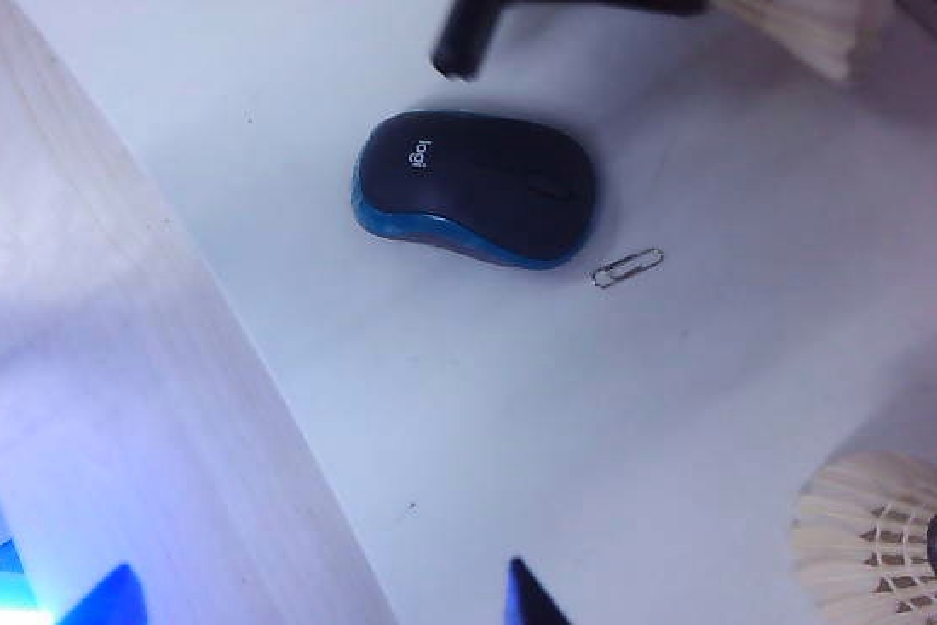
Q: Seen through the back of a slide of this image, which side holds the paper clip, right or left?
A: Left.
Q: To pass between the mouse and the badminton ball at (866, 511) without going around either, which side of the mouse should the fingers skim past, right or left?
A: Right.
Q: Moving the badminton ball the least distance sideways to touch a side border, which border, right or left, would it touch?
A: Right.
Q: When the paper clip is pulled away from the mouse, which side of the paper clip goes last, right or left?
A: Left.
